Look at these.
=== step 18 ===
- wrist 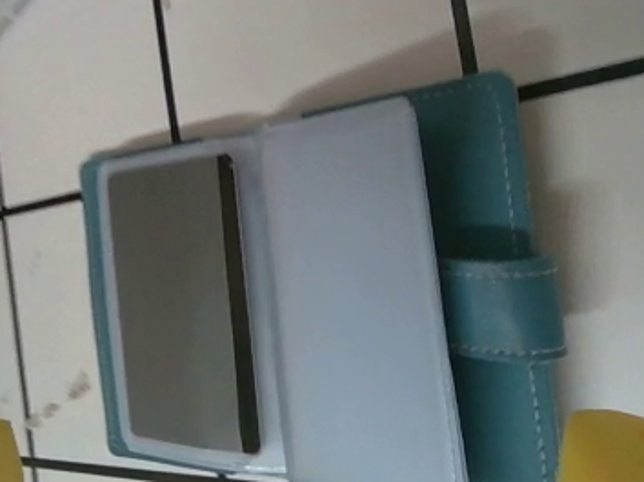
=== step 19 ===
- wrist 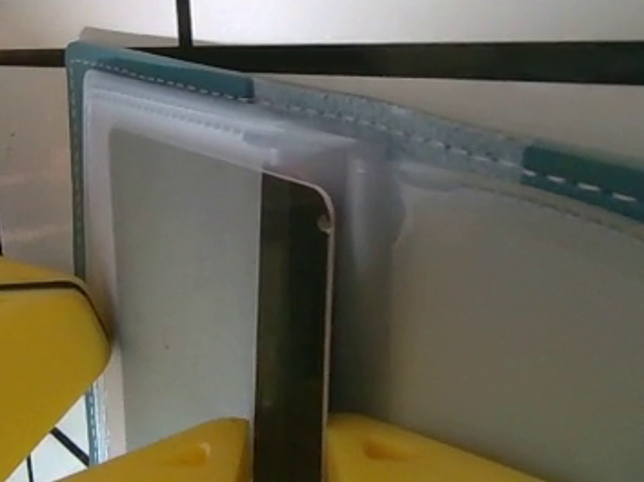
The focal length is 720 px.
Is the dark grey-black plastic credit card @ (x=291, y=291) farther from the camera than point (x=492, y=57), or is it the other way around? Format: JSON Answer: {"answer": "dark grey-black plastic credit card @ (x=291, y=291)"}
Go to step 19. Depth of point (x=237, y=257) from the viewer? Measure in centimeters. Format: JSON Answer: {"answer_cm": 10.6}
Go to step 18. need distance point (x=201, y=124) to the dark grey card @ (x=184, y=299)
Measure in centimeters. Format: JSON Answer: {"answer_cm": 5.5}
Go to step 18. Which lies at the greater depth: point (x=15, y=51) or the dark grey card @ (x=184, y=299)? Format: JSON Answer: {"answer": "point (x=15, y=51)"}
